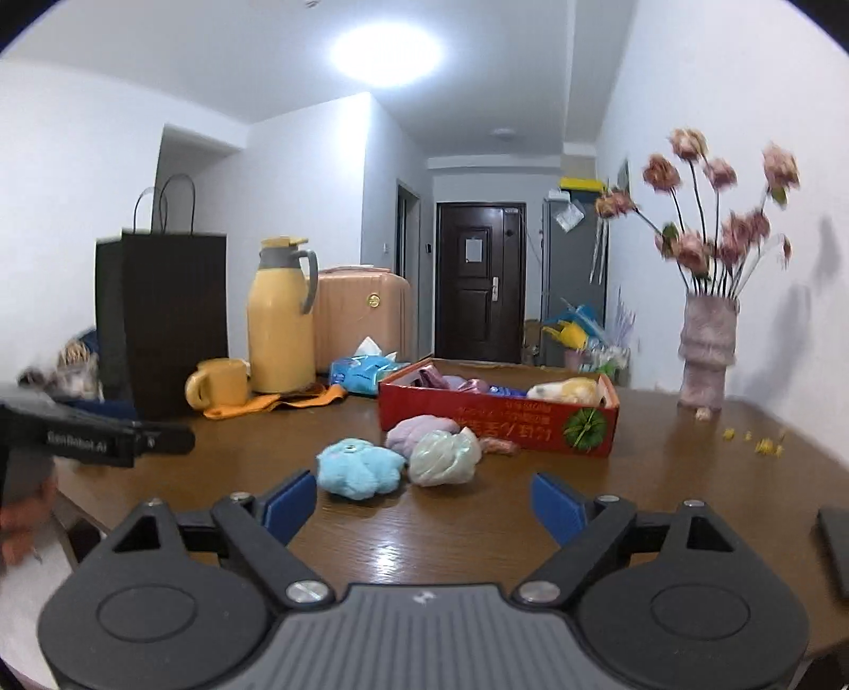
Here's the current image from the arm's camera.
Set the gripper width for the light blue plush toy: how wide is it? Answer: For the light blue plush toy, the width is 8.9 cm.
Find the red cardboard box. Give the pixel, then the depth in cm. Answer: (x=499, y=422), 50.2 cm
